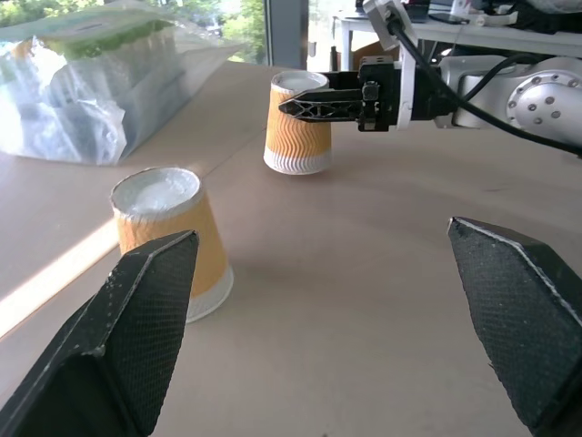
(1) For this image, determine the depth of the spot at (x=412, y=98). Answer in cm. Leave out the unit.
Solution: 28.8
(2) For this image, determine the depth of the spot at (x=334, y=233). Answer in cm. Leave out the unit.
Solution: 31.4
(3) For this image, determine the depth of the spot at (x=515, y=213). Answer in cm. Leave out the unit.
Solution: 32.6
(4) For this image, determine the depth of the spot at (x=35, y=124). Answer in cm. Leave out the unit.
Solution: 38.7
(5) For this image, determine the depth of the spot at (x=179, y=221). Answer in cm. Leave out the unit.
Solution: 21.5
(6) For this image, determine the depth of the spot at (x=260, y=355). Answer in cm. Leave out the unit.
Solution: 22.2
